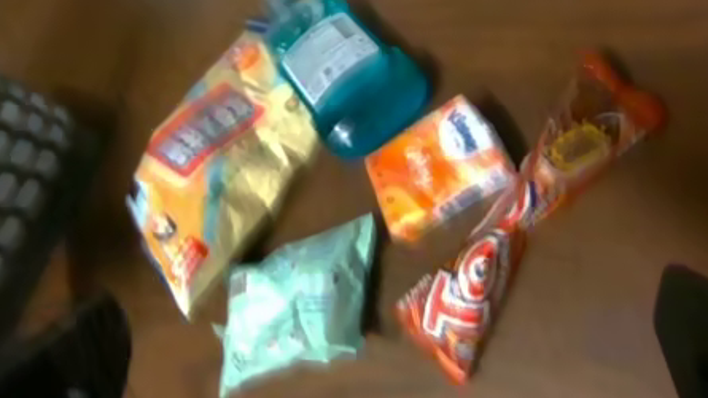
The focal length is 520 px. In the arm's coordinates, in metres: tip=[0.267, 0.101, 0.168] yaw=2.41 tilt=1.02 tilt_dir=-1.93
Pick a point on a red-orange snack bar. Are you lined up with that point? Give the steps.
Red-orange snack bar: at (610, 113)
Spot straight below the gripper: (581, 374)
Gap right in the picture ≈ 0.037 m
Gap up in the picture ≈ 0.111 m
Picture right, in the arm's axes = (cos(yaw), sin(yaw)) = (cos(2.41), sin(2.41)) = (-0.744, 0.668)
Picture up, in the arm's axes = (-sin(yaw), cos(yaw)) = (-0.668, -0.744)
Move = gap right × picture right + gap up × picture up = 0.037 × (-0.744, 0.668) + 0.111 × (-0.668, -0.744) = (-0.102, -0.058) m
New position = tip + move = (0.267, 0.101) + (-0.102, -0.058) = (0.165, 0.043) m
Distance to move = √((-0.102)² + (-0.058)²) = 0.117 m
Lined up (within 0.02 m)? 0.117 ≥ 0.02, so no
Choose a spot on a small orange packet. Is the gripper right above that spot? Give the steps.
Small orange packet: at (439, 167)
Spot straight below the gripper: (581, 374)
Gap right in the picture ≈ -0.050 m
Gap up in the picture ≈ 0.101 m
Picture right, in the arm's axes = (cos(yaw), sin(yaw)) = (cos(2.41), sin(2.41)) = (-0.744, 0.668)
Picture up, in the arm's axes = (-sin(yaw), cos(yaw)) = (-0.668, -0.744)
Move = gap right × picture right + gap up × picture up = -0.050 × (-0.744, 0.668) + 0.101 × (-0.668, -0.744) = (-0.030, -0.109) m
New position = tip + move = (0.267, 0.101) + (-0.030, -0.109) = (0.237, -0.008) m
Distance to move = √((-0.030)² + (-0.109)²) = 0.113 m
Lined up (within 0.02 m)? 0.113 ≥ 0.02, so no
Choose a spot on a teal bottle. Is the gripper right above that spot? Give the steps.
Teal bottle: at (358, 81)
Spot straight below the gripper: (581, 374)
Gap right in the picture ≈ -0.098 m
Gap up in the picture ≈ 0.167 m
Picture right, in the arm's axes = (cos(yaw), sin(yaw)) = (cos(2.41), sin(2.41)) = (-0.744, 0.668)
Picture up, in the arm's axes = (-sin(yaw), cos(yaw)) = (-0.668, -0.744)
Move = gap right × picture right + gap up × picture up = -0.098 × (-0.744, 0.668) + 0.167 × (-0.668, -0.744) = (-0.039, -0.190) m
New position = tip + move = (0.267, 0.101) + (-0.039, -0.190) = (0.228, -0.089) m
Distance to move = √((-0.039)² + (-0.190)²) = 0.194 m
Lined up (within 0.02 m)? 0.194 ≥ 0.02, so no
